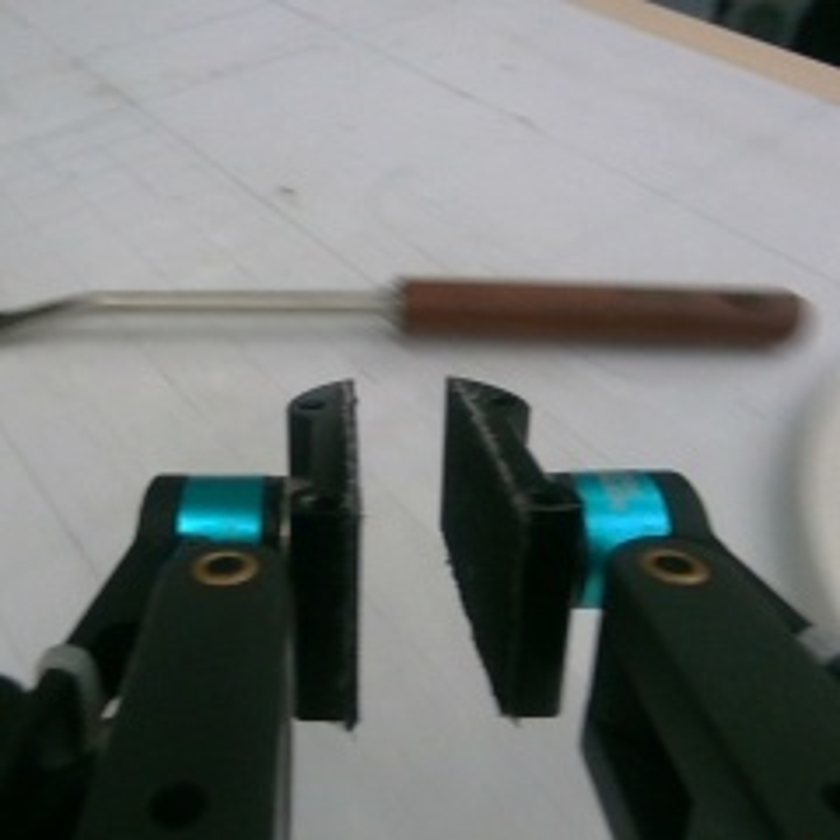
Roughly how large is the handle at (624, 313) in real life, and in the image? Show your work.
Actual span ≈ 11.9 cm
Opposite edges: (399, 306), (798, 320)
Span in pixels = √((798 - 399)² + (320 - 306)²) = 399 px
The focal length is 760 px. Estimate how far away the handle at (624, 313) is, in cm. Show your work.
Distance from the camera = focal length × actual span / span in pixels = 760 × 11.9 / 399 = 22.7 cm
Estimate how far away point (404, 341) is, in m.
0.24
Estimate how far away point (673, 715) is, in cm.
5.8
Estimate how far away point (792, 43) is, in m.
1.35
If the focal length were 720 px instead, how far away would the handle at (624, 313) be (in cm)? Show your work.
Distance from the camera = focal length × actual span / span in pixels = 720 × 11.9 / 399 = 21.5 cm
